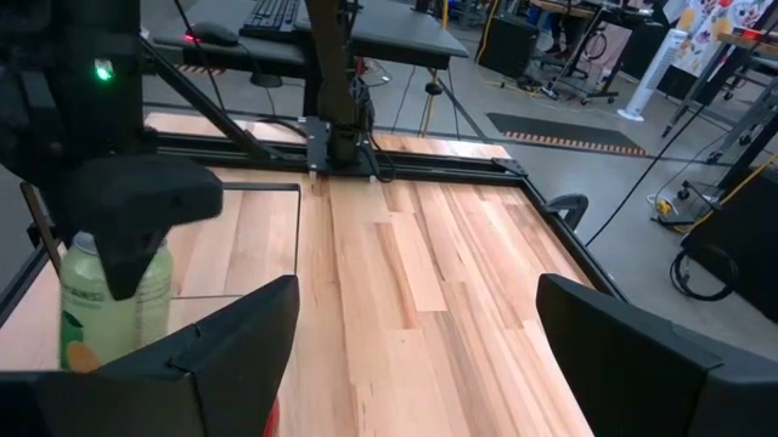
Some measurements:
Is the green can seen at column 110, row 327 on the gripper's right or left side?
Left

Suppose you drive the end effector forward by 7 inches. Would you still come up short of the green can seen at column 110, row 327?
Nope

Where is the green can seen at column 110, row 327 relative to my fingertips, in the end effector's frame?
7.5 inches to the left, 3.8 inches down, 4.6 inches forward

